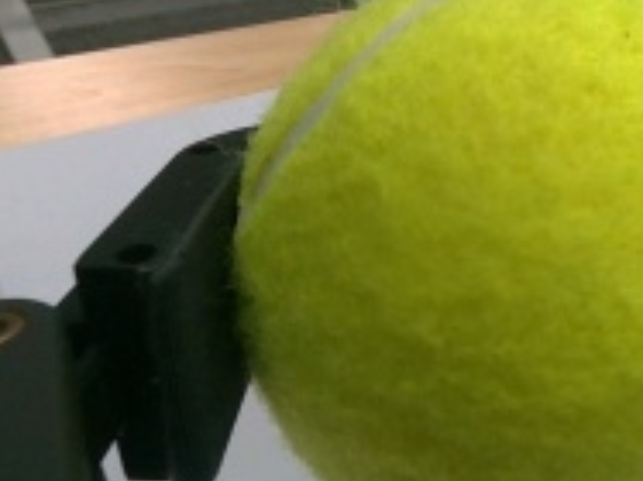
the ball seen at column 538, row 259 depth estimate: 68 millimetres
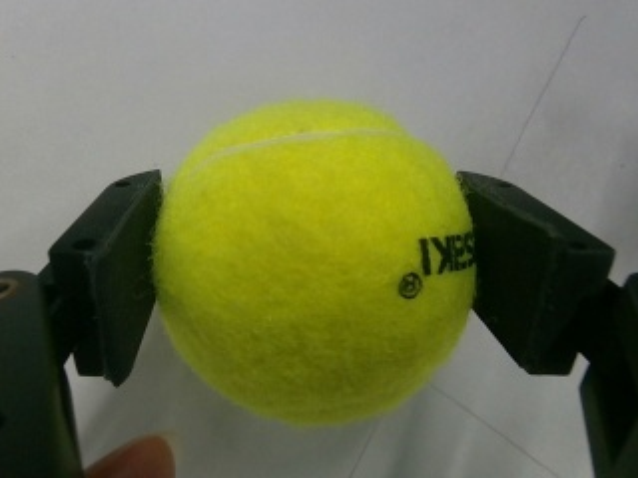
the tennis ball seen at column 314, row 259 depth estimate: 72 millimetres
